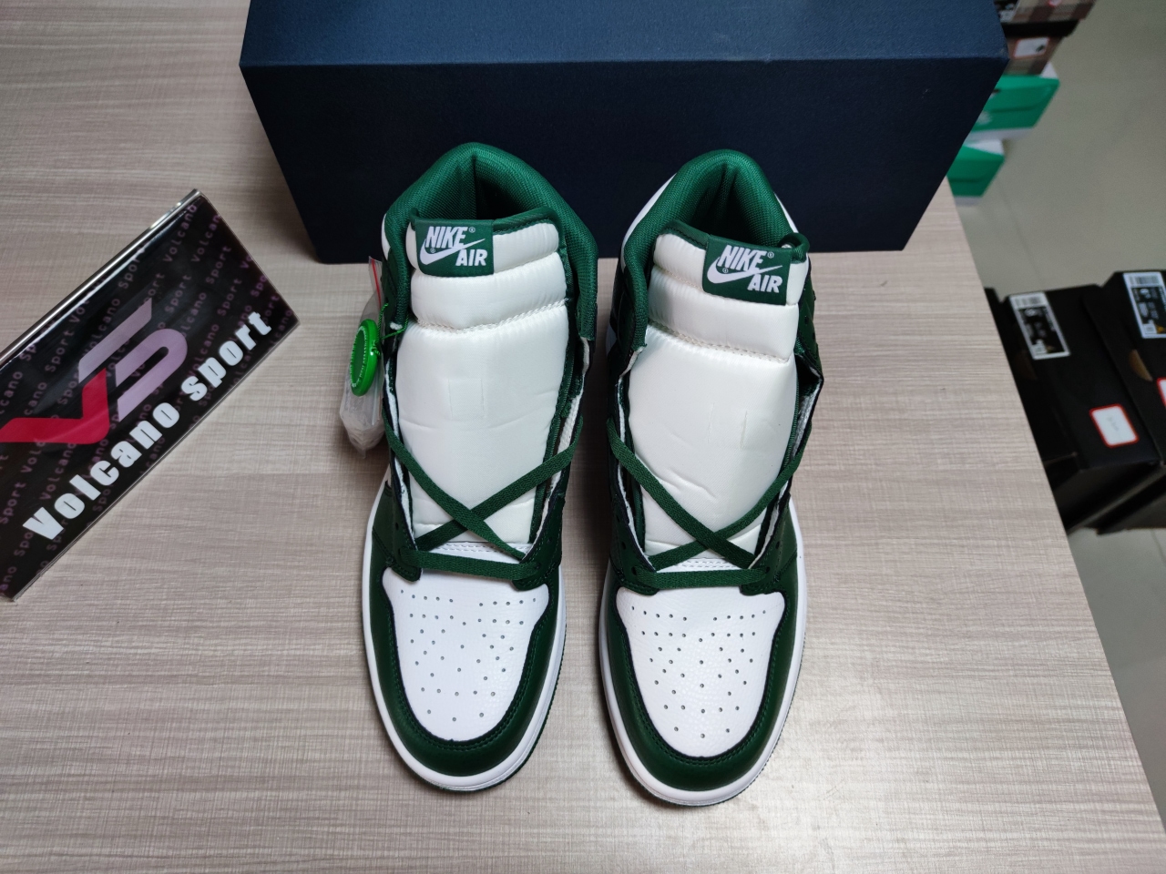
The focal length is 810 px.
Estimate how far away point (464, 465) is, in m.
0.315
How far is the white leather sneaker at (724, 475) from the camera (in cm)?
36.9
